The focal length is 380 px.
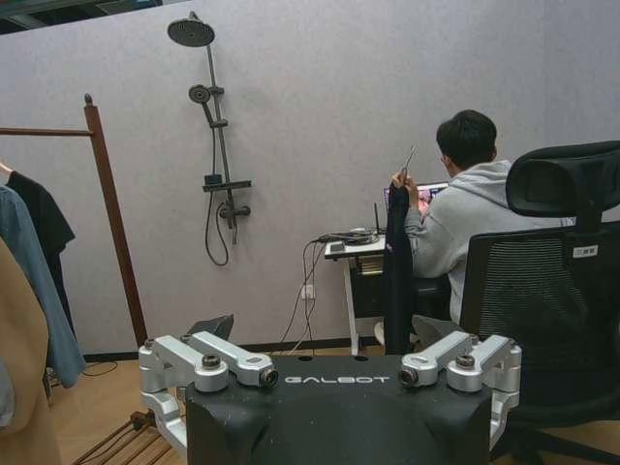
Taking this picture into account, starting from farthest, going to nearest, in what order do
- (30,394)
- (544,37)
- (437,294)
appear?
(544,37) > (437,294) > (30,394)

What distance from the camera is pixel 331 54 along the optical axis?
2168 millimetres

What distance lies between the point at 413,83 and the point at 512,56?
1.798ft

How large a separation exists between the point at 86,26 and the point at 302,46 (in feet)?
4.29

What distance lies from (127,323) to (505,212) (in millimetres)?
2439

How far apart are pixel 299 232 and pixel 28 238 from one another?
1.49m

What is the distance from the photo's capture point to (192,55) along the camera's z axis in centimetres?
225.2

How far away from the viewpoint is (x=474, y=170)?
1234mm

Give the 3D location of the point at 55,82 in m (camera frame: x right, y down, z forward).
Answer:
(-1.570, -0.960, 2.372)

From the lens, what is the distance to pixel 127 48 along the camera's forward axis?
228.6 cm

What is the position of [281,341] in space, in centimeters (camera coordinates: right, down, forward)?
(-15.6, 70.8, 252.2)

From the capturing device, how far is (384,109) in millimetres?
2192

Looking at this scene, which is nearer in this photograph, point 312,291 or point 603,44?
point 603,44

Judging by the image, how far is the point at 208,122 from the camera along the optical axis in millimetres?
2235

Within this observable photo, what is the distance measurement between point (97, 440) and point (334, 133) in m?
2.05

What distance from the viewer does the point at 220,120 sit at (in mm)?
2249

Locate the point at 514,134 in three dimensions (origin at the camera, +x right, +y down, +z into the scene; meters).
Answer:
(1.192, -0.573, 2.139)

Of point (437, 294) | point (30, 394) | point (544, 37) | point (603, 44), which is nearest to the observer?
point (30, 394)

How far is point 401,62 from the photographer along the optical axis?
2.13 m

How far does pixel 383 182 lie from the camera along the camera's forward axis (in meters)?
2.26

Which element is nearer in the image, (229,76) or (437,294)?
(437,294)

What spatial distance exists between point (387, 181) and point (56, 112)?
212.9 cm

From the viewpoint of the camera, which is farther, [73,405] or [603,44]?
[73,405]
